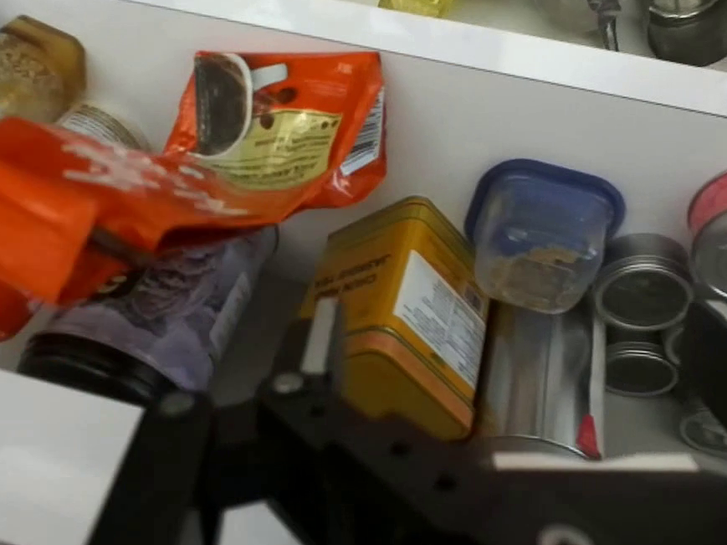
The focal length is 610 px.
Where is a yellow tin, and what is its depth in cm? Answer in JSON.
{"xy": [402, 323], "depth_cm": 29.9}
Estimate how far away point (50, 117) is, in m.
0.325
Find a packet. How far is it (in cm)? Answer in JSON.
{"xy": [278, 143], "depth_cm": 28.1}
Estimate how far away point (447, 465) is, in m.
0.088
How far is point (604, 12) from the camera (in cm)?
62.1
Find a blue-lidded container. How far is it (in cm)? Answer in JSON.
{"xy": [545, 230], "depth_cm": 30.5}
